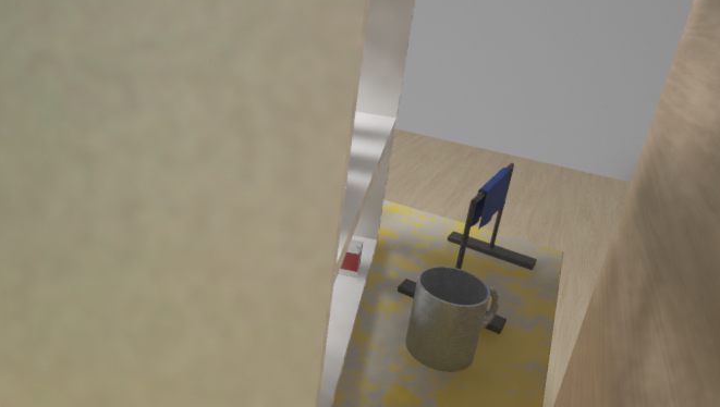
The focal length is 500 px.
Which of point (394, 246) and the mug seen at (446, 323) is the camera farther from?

point (394, 246)

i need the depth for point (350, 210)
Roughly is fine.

approx. 45 centimeters

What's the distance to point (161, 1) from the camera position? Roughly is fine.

approx. 28 centimeters

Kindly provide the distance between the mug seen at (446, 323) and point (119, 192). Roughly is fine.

approx. 41 centimeters

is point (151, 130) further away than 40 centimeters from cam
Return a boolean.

false

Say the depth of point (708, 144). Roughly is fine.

approx. 50 centimeters

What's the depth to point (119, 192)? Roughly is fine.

approx. 34 centimeters

